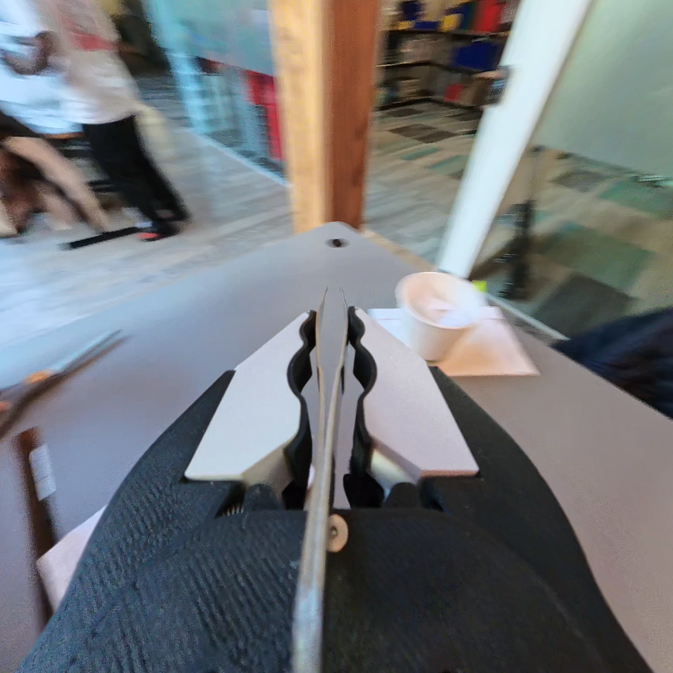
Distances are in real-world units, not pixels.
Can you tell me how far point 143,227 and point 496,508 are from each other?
299.4cm

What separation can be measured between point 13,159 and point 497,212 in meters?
2.095

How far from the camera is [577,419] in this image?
0.342m

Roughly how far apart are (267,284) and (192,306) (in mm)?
123

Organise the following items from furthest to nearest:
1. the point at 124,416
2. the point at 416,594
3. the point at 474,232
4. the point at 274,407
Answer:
the point at 474,232 > the point at 124,416 > the point at 274,407 > the point at 416,594

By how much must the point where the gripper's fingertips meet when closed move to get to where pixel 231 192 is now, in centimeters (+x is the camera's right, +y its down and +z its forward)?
(-112.9, -154.1, 289.7)

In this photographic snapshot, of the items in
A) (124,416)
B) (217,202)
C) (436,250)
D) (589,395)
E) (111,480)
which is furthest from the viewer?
(217,202)

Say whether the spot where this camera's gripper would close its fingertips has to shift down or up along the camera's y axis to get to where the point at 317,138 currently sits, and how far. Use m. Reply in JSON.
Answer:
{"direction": "up", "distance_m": 0.464}

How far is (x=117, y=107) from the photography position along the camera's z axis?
62.18 inches

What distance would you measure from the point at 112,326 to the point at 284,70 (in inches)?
26.86

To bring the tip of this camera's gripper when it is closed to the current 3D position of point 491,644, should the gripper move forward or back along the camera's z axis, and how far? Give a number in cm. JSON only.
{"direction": "back", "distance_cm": 11.4}

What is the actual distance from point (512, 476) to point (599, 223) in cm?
409.9

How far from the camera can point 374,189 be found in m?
3.251

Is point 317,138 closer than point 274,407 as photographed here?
No

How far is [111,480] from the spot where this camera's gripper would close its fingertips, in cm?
29.9

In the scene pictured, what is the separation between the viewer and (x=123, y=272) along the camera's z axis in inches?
82.05

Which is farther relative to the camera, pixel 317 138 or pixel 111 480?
pixel 317 138

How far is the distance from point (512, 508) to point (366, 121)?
88.0cm

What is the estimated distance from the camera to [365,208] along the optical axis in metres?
2.927

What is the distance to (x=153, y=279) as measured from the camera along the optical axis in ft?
6.698

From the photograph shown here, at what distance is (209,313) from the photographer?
436 millimetres

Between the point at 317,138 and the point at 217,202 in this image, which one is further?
the point at 217,202

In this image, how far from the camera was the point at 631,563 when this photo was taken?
9.91 inches

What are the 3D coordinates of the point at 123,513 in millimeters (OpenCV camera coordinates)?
(-43, 36, 57)

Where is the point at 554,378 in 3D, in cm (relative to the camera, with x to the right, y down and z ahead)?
(29.3, 5.6, 38.0)

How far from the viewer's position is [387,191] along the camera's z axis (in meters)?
3.223

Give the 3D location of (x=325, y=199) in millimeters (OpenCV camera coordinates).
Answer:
(-31, -379, 779)
